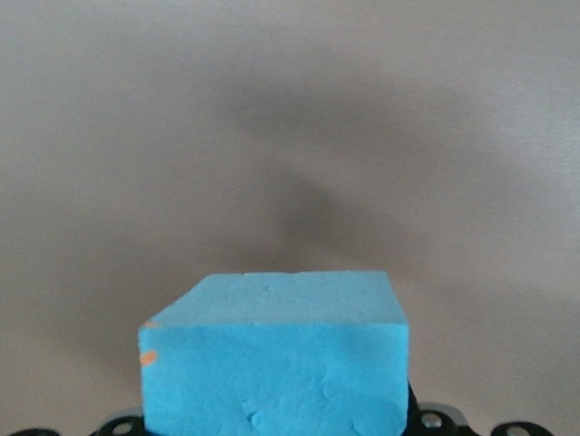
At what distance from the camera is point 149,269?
330 mm

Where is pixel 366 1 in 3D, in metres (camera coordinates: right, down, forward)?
(0.042, -0.118, 0.246)

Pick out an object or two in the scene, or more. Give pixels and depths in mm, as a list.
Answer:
- light blue foam cube (276, 378): 103 mm

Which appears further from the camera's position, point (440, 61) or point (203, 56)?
point (203, 56)

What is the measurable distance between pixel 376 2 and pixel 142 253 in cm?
22.3

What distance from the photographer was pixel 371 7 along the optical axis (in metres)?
0.246

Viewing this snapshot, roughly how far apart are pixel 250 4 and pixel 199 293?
7.72 inches

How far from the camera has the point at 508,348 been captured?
25.6 cm

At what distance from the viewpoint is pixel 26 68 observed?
13.14 inches

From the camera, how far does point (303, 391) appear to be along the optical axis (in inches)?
4.03

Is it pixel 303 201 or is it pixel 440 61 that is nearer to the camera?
pixel 440 61

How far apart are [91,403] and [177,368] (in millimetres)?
318

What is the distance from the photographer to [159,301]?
33.3 cm

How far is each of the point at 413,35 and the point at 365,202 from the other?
0.315 feet

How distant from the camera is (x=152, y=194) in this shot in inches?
12.51

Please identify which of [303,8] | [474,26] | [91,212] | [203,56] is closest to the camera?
[474,26]

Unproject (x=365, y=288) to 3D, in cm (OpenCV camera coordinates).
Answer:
(2.4, 2.2, 14.3)

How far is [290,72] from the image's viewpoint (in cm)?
26.9
